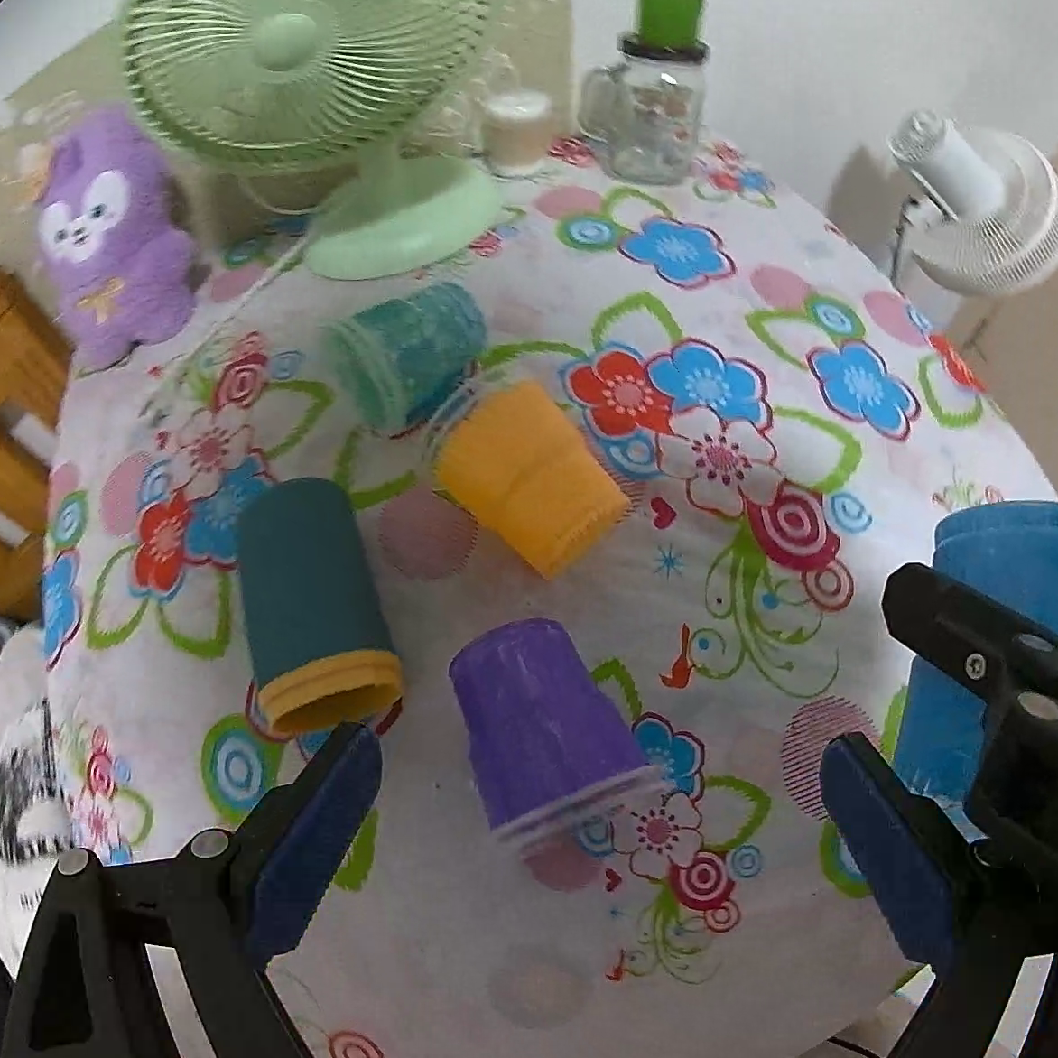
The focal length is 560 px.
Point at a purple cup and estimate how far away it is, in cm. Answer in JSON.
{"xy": [558, 759], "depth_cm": 17.8}
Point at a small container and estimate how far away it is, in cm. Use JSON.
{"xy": [322, 657], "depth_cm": 19.6}
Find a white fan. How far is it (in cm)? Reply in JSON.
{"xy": [995, 233], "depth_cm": 48.4}
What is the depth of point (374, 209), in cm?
34.6
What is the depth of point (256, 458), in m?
0.292
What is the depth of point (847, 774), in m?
0.100
